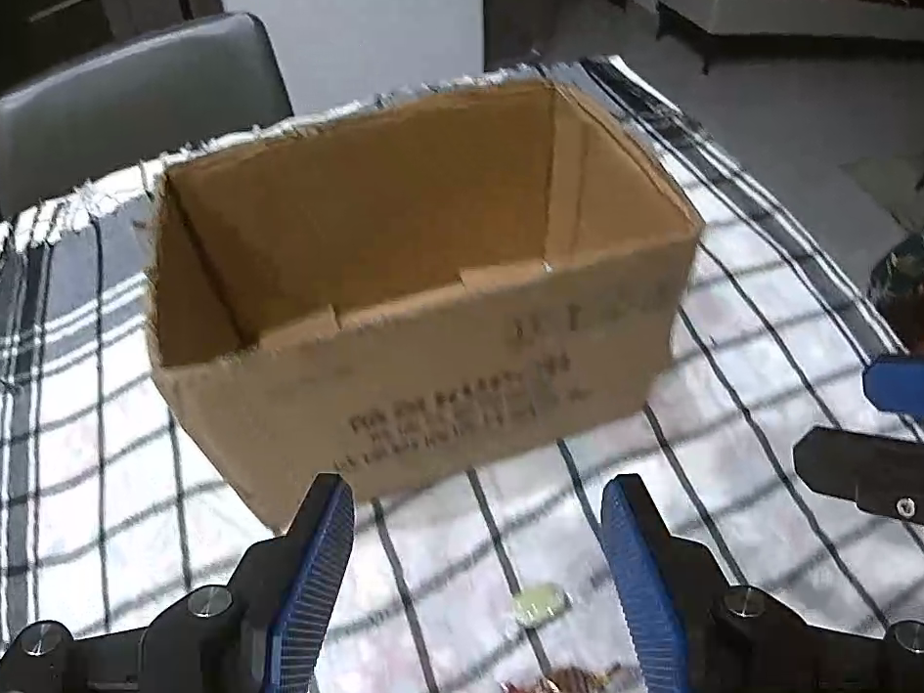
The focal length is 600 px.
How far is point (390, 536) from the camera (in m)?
0.31
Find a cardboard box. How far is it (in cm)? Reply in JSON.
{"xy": [399, 343], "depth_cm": 22.3}
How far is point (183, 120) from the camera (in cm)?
57.5
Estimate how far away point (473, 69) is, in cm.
143.7
